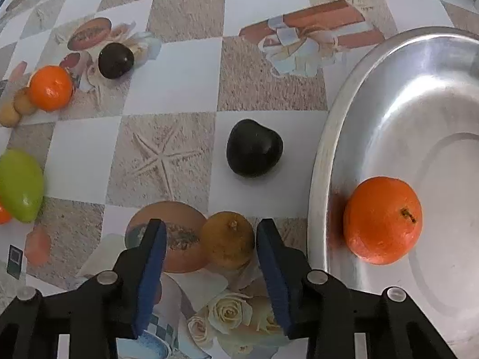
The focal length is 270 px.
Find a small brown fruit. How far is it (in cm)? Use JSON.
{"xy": [227, 239], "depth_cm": 11.7}
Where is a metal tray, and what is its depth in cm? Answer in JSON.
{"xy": [433, 63], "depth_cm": 12.2}
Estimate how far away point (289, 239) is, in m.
0.132
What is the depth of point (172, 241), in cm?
14.5
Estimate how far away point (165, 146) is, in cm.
16.6
